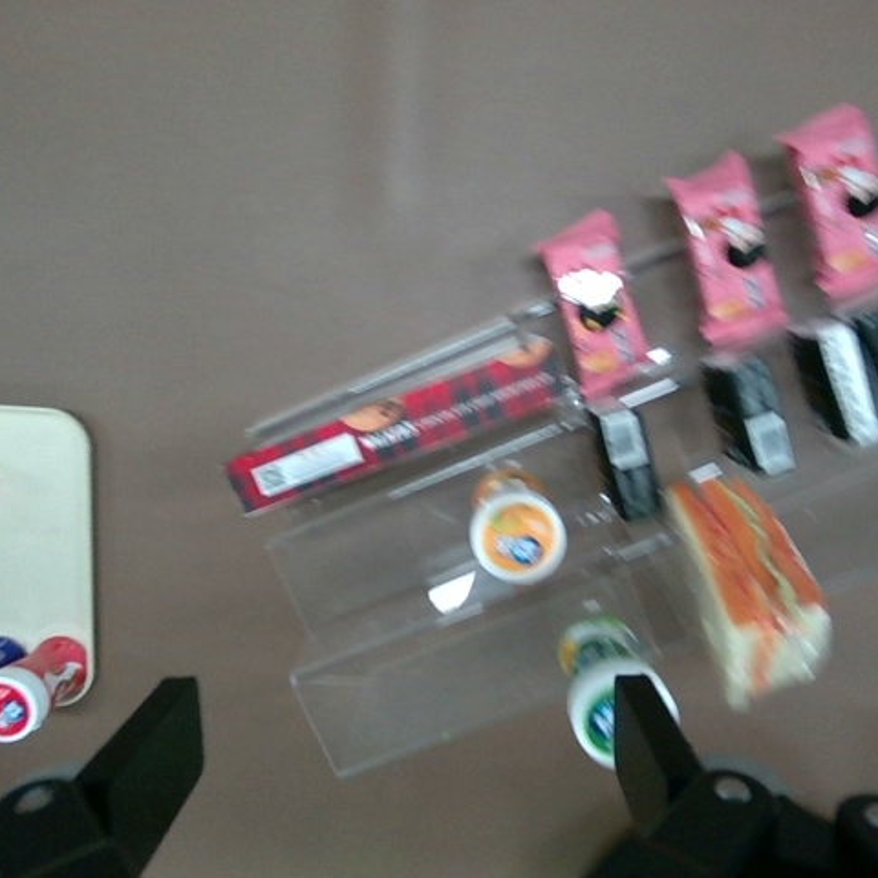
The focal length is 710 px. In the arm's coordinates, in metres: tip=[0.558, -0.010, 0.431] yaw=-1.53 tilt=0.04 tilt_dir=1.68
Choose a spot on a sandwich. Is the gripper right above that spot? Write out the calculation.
Sandwich: at (761, 599)
Spot straight below the gripper: (470, 437)
Gap right in the image ≈ 0.153 m
Gap up in the image ≈ -0.055 m
Image right, in the arm's axes = (cos(yaw), sin(yaw)) = (cos(-1.53), sin(-1.53)) = (0.041, -0.999)
Image up, in the arm's axes = (-sin(yaw), cos(yaw)) = (0.999, 0.041)
Move = gap right × image right + gap up × image up = 0.153 × (0.041, -0.999) + (-0.055) × (0.999, 0.041) = (-0.049, -0.155) m
Goal = tip + move = (0.558, -0.010) + (-0.049, -0.155) = (0.509, -0.165) m
Distance to move = √((-0.049)² + (-0.155)²) = 0.163 m
Lined up (within 0.02 m)? 0.163 ≥ 0.02, so no
